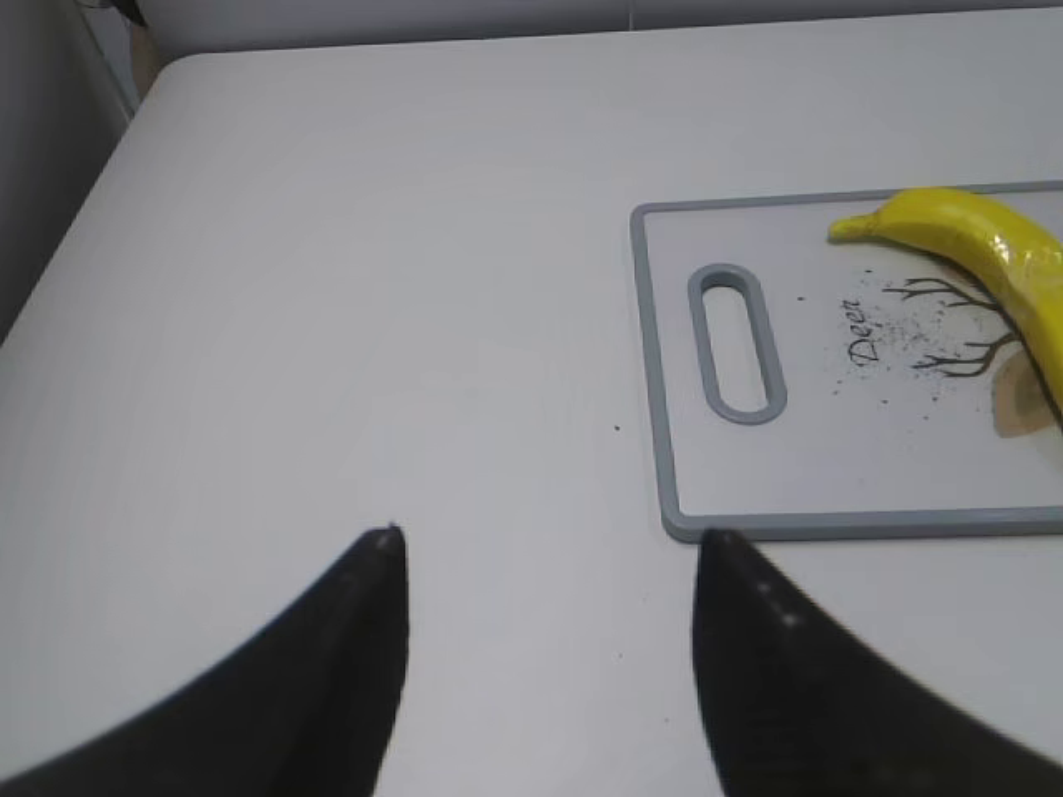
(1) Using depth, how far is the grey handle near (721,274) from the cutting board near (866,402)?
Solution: about 11 cm
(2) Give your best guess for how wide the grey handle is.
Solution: about 4 cm
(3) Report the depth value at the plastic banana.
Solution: about 44 cm
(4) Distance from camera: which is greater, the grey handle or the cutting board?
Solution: the grey handle
